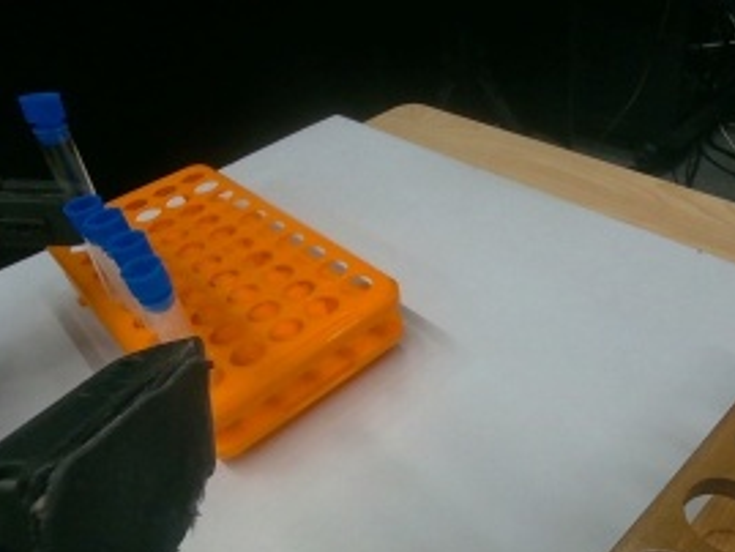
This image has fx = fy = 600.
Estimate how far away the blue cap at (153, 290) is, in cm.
23.0
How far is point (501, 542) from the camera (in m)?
0.252
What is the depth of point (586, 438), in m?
0.286
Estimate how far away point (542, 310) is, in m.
0.357
